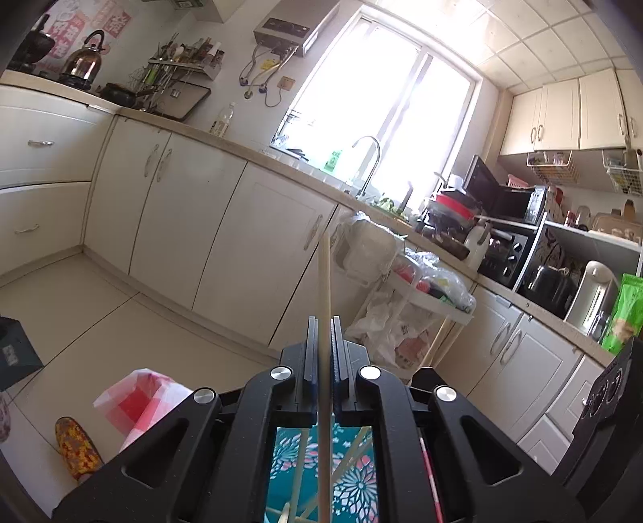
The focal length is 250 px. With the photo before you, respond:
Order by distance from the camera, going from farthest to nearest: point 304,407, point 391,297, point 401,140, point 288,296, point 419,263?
point 401,140 → point 288,296 → point 391,297 → point 419,263 → point 304,407

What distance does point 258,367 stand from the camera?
0.97 metres

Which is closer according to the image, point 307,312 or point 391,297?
point 391,297

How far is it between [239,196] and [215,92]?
91.4 cm

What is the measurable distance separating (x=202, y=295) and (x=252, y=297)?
22.1cm

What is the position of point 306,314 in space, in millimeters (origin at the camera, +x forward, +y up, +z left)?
(981, -213, 55)

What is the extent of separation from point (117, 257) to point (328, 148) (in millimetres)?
1298

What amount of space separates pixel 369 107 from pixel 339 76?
30.0 cm

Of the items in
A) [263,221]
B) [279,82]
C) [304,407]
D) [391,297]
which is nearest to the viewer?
[304,407]

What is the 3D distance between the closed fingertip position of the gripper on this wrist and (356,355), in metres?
0.04

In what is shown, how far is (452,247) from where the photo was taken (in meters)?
0.98

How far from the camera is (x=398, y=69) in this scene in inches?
51.27

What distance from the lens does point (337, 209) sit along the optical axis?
2.903ft

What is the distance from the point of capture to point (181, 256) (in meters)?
0.89

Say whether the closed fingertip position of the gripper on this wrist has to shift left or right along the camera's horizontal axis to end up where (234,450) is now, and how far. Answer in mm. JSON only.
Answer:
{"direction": "left", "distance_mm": 21}

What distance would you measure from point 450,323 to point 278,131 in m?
1.36

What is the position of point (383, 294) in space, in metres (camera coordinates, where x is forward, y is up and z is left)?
(0.835, -0.112, -0.221)

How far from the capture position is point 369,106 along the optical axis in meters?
1.36

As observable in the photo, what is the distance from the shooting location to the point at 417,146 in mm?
1434

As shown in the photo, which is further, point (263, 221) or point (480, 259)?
point (480, 259)

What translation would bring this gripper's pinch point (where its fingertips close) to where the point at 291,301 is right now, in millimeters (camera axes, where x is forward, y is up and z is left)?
(835, -123, 109)

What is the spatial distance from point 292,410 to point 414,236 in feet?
3.13

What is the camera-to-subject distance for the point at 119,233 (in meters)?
0.83

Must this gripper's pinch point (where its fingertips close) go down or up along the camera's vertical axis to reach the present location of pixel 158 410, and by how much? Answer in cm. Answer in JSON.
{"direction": "down", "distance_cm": 13.9}

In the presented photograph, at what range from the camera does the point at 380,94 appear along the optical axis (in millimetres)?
1343

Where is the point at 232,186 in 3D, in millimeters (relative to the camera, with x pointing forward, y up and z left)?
(838, 275, 319)

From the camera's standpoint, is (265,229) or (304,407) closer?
(304,407)
